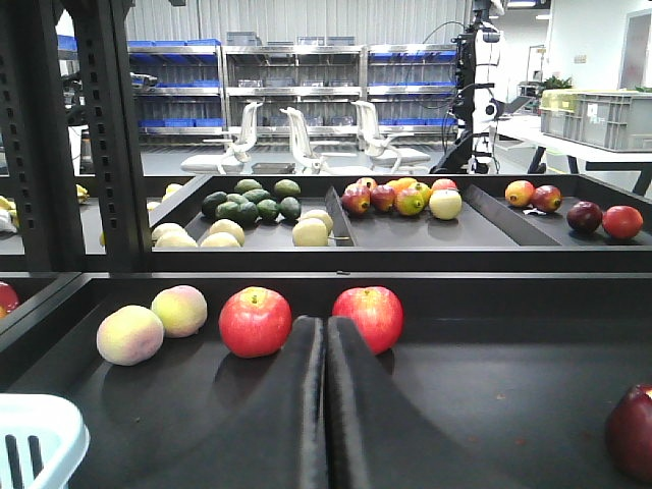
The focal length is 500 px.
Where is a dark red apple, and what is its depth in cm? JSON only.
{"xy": [585, 214], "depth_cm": 117.8}
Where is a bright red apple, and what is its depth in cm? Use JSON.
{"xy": [383, 196], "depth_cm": 137.8}
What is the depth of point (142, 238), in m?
0.856
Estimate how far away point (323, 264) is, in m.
0.899
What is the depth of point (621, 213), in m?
1.129
